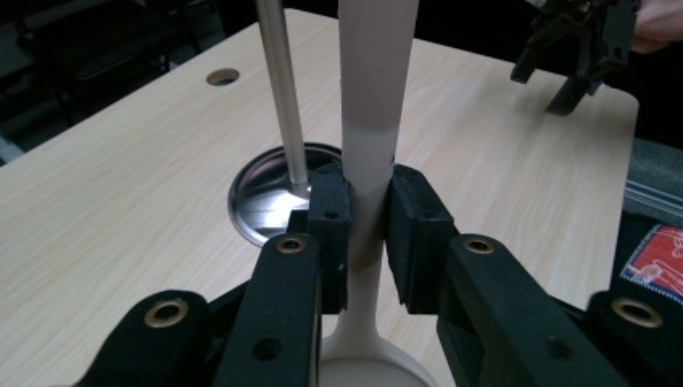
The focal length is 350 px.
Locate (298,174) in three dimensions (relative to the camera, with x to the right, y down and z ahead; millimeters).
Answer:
(-43, -19, 355)

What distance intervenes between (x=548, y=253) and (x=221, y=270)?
0.951 ft

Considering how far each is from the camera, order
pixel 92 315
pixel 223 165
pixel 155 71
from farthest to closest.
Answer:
pixel 155 71, pixel 223 165, pixel 92 315

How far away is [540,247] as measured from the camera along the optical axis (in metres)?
0.313

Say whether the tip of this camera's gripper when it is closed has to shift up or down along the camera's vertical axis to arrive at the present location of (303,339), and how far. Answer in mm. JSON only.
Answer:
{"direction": "down", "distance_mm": 20}

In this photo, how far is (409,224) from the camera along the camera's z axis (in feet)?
0.261

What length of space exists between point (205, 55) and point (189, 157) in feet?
0.786

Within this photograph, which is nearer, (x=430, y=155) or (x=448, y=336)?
(x=448, y=336)

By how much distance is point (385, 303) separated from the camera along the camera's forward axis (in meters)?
0.286

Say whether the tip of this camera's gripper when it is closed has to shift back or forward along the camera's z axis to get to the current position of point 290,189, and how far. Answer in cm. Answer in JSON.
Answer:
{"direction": "forward", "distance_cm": 25.3}

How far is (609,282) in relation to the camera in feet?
0.960

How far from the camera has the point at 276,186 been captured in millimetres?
368

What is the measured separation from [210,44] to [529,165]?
1.904m

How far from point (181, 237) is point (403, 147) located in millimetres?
254

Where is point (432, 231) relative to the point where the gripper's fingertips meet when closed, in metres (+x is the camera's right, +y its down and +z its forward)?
(0.011, 0.007, -0.033)

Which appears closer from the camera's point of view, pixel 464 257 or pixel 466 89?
pixel 464 257

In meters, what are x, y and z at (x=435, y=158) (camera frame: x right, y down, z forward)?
(0.105, -0.039, 0.391)

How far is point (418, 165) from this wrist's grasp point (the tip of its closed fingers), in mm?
285

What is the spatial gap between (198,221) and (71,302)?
0.119 metres

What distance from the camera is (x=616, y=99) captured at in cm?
45.7

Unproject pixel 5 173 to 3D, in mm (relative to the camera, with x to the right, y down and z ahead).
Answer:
(-378, -23, 390)

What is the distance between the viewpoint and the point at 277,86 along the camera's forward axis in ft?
0.919

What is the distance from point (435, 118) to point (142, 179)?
349 mm

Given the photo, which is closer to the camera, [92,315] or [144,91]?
[92,315]

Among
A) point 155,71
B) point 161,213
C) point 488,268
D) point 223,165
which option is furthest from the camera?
point 155,71

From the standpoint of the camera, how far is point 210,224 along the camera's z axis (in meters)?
0.339

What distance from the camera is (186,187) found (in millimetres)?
370
